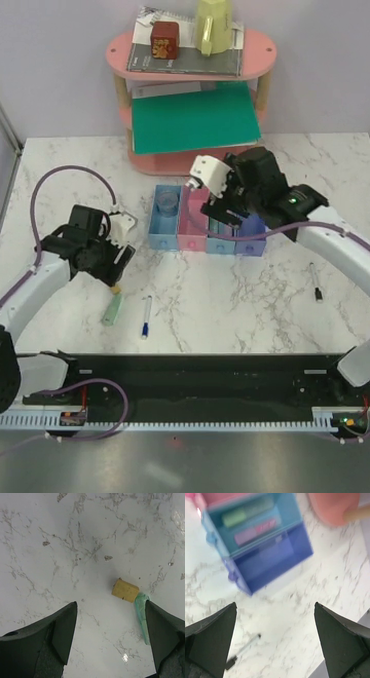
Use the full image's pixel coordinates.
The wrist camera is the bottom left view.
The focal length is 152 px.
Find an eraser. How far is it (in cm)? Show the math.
Pixel: (125, 590)
Endpoints: (114, 585), (136, 596)
Size in the image = sqrt((136 - 114)^2 + (596 - 585)^2) = 25 px
True size ≈ 3.4 cm
Depth = focal length * true size / size in the image = 152 * 3.4 / 25 = 20.7 cm
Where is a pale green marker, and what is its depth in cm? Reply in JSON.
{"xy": [142, 617], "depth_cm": 21.6}
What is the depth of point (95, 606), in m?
0.230
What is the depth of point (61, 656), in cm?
10.2
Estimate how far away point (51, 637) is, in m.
0.086
